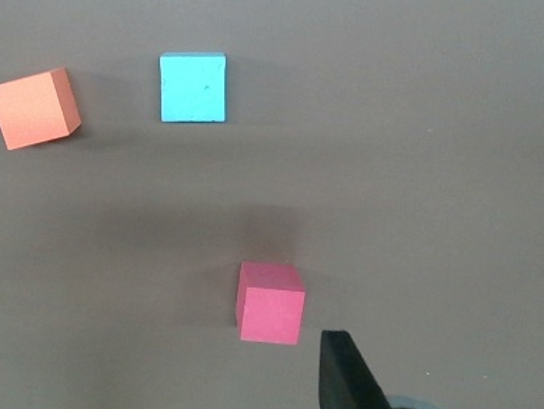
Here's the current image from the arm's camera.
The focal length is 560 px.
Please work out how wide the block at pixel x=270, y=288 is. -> Around 6.5 cm across.
